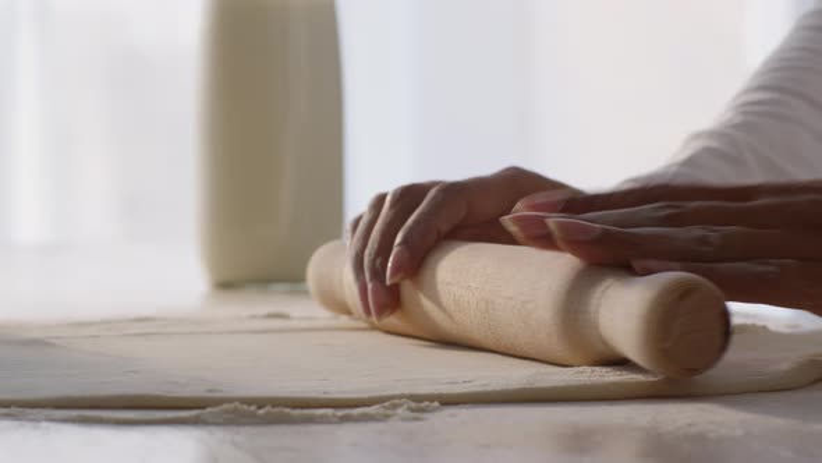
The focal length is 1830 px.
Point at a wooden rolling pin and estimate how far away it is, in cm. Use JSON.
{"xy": [542, 308], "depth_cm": 95.7}
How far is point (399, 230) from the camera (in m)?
1.16
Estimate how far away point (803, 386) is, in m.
0.91
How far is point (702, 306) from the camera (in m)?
0.86
